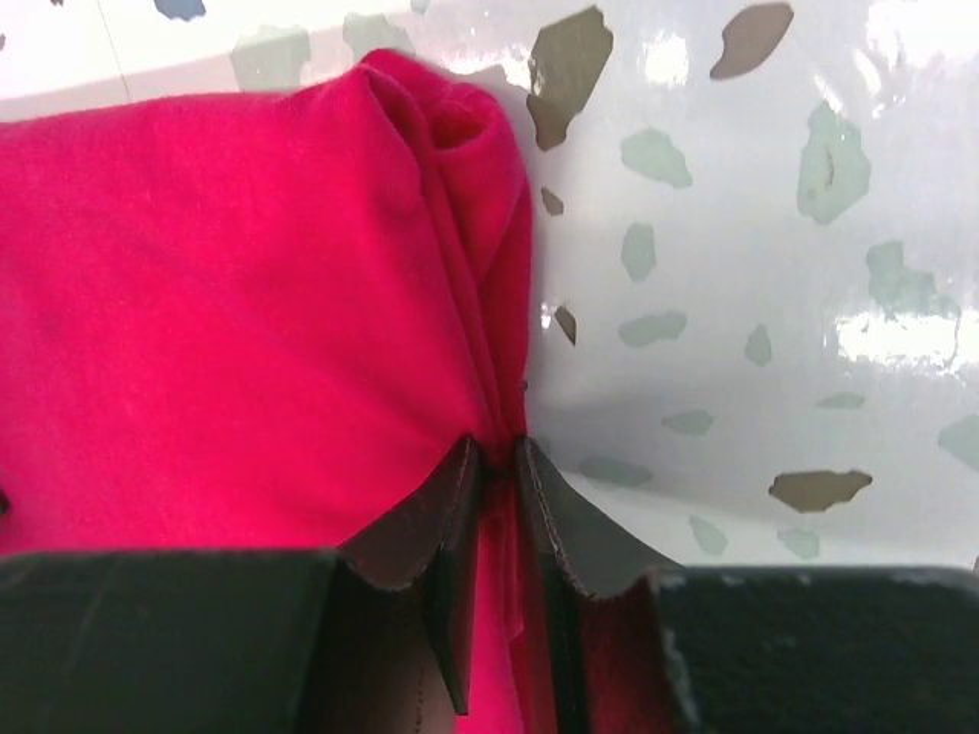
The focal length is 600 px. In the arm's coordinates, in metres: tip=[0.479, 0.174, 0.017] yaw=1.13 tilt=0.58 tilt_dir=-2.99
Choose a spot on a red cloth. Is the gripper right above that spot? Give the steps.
Red cloth: at (263, 291)
Going straight down, the gripper lands at: (496, 448)
Error right in the picture ≈ -0.060 m
Error up in the picture ≈ 0.036 m
Picture right, in the arm's axes = (cos(yaw), sin(yaw)) = (cos(1.13), sin(1.13)) = (0.427, 0.904)
Picture up, in the arm's axes = (-sin(yaw), cos(yaw)) = (-0.904, 0.427)
Move = error right · picture right + error up · picture up = -0.060 · (0.427, 0.904) + 0.036 · (-0.904, 0.427) = (-0.058, -0.039) m
New position = tip + move = (0.479, 0.174) + (-0.058, -0.039) = (0.421, 0.135) m
Length of the move = √((-0.058)² + (-0.039)²) = 0.070 m
Lined up (within 0.02 m)? 0.070 ≥ 0.02, so no
